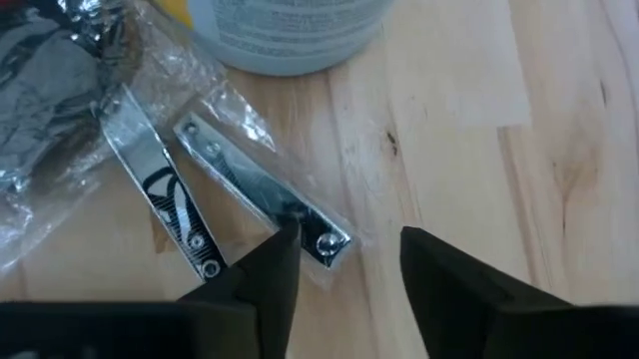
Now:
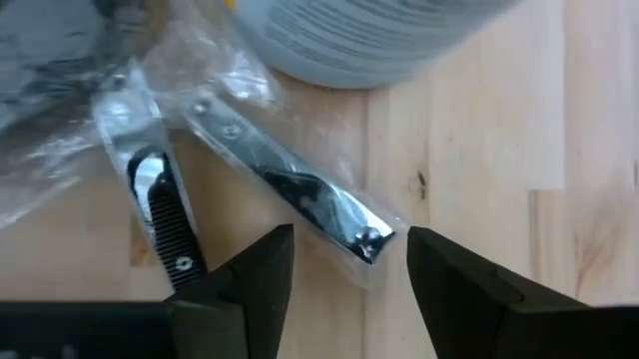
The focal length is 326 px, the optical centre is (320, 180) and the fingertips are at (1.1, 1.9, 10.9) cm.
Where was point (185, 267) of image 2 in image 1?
[198, 245]
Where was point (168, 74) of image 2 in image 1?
[151, 91]
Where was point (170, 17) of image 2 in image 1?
[143, 45]
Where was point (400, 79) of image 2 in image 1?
[352, 52]
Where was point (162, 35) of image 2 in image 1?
[141, 61]
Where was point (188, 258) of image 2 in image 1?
[199, 238]
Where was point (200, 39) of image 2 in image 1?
[170, 58]
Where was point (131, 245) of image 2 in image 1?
[153, 236]
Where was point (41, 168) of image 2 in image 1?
[72, 181]
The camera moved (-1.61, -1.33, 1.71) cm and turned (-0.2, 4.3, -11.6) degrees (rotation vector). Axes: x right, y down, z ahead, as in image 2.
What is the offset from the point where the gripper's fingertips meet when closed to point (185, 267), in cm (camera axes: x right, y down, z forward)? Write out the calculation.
Same point in image 1: (198, 245)
Lens distortion: small
Corrected for the turn = (198, 245) rotated by (0.2, -4.3, 11.6) degrees = (158, 217)
Disparity in y = 217 - 267 = -50 px
Pixels from centre = 217 - 180 = 37 px
Depth = (focal length · move down - pixels from centre · move ahead) / disparity = (326 · (-1.33) - 37 · 1.71) / (-50) = (-433.58 - 63.27) / (-50) = -496.85 / (-50) = 9.9 cm
Right of the camera = (x - centre x) · depth / focal length = (185 - 320) · 9.9 / 326 = -4.1 cm
Down from the camera = (y - centre y) · depth / focal length = (267 - 180) · 9.9 / 326 = 2.6 cm
Offset = (right, down, depth) - fingertips = (-4.1, 2.6, 9.9) - (1.1, 1.9, 10.9) = (-5.2, 0.7, -1.0) cm
Between the fingers? no
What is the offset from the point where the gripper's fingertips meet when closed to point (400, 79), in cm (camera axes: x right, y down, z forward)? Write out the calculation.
Same point in image 1: (352, 52)
Lens distortion: small
Corrected for the turn = (352, 52) rotated by (0.2, -4.3, 11.6) degrees = (353, 58)
Disparity in x = 353 - 400 = -47 px
Pixels from centre = 353 - 320 = 33 px
Depth = (focal length · move right - pixels from centre · move ahead) / disparity = (326 · (-1.61) - 33 · 1.71) / (-47) = (-524.86 - 56.43) / (-47) = -581.29 / (-47) = 12.4 cm
Right of the camera = (x - centre x) · depth / focal length = (400 - 320) · 12.4 / 326 = 3.0 cm
Down from the camera = (y - centre y) · depth / focal length = (79 - 180) · 12.4 / 326 = -3.8 cm
Offset = (right, down, depth) - fingertips = (3.0, -3.8, 12.4) - (1.1, 1.9, 10.9) = (1.9, -5.7, 1.5) cm
Between the fingers? no
